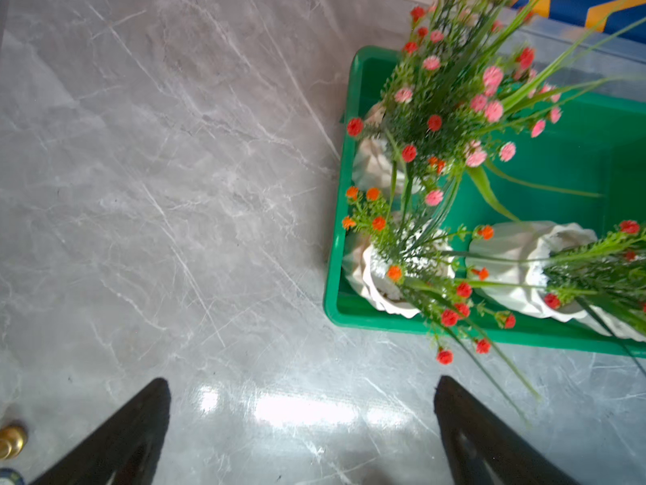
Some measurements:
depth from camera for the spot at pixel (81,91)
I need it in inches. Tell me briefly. That's 10.6 in.
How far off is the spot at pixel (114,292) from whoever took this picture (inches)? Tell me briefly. The camera is 10.9 in from the spot at pixel (114,292).
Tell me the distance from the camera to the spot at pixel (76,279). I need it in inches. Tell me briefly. 10.6 in from the camera.
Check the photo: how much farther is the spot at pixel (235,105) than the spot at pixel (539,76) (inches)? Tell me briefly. The spot at pixel (235,105) is farther by 5.0 in.
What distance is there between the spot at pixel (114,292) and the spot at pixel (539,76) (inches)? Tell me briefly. Around 15.5 in, point to point.
